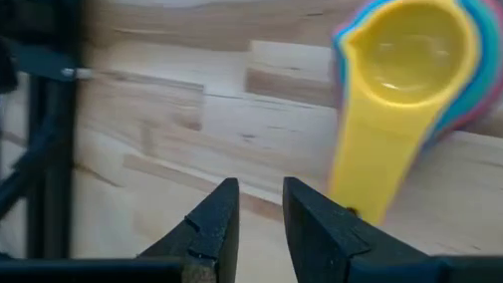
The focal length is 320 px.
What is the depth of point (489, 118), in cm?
20.0
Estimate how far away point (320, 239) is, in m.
0.072
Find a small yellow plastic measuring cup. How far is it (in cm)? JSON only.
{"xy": [411, 49], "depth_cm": 16.4}
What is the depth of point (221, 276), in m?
0.062
